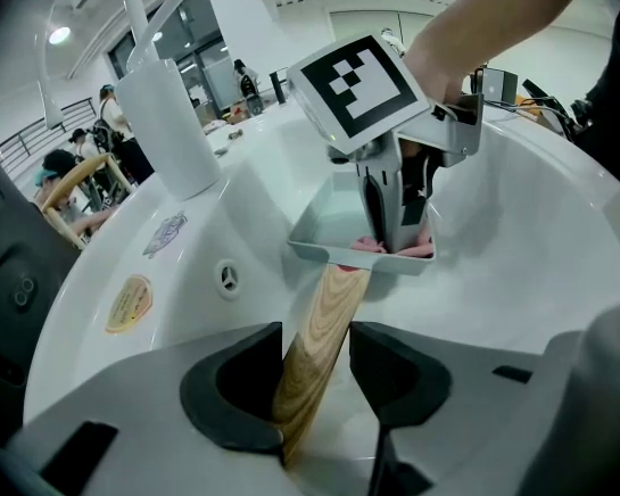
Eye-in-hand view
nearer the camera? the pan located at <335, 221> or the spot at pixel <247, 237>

the spot at pixel <247, 237>

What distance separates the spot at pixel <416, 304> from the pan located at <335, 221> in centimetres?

14.4 centimetres

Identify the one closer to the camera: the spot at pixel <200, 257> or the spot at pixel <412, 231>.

the spot at pixel <200, 257>

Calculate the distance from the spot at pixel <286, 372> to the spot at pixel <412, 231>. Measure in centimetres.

14.3 centimetres

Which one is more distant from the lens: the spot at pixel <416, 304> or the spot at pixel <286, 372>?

the spot at pixel <416, 304>

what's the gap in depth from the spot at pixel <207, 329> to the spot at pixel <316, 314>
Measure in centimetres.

3.1 centimetres

